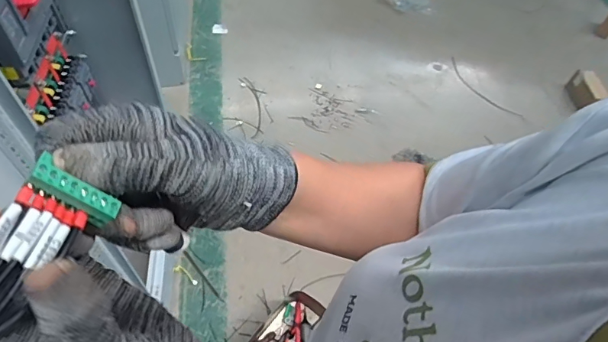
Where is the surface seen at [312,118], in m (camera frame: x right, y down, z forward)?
(0.033, -0.220, 1.804)

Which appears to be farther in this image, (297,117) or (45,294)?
(297,117)

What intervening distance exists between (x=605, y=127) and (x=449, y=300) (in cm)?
11.8

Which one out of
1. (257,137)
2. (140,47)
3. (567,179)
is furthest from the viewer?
(257,137)

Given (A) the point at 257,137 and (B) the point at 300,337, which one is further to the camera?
(A) the point at 257,137

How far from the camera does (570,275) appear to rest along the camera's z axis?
204 millimetres

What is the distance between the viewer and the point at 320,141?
1.765 metres

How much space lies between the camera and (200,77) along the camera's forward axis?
188.5 centimetres

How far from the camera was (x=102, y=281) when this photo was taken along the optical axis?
23.4 centimetres

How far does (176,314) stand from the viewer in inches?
54.21

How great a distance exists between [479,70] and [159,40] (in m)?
1.417

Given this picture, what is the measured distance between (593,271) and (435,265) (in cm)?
7.7

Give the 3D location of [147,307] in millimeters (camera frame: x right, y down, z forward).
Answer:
(-86, 75, 237)

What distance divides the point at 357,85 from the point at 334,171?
5.302 feet

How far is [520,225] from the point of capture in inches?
9.30

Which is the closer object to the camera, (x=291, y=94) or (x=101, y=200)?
(x=101, y=200)

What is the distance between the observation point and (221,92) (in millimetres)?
1872

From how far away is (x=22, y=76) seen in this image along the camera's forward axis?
2.463 feet

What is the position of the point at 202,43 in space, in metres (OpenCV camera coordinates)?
(-0.485, -0.610, 2.023)

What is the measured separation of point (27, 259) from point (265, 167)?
0.426 ft

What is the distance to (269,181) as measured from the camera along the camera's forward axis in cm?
25.8

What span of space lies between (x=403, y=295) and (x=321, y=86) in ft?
5.541

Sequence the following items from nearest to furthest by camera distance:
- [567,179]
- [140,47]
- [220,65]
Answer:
[567,179] → [140,47] → [220,65]
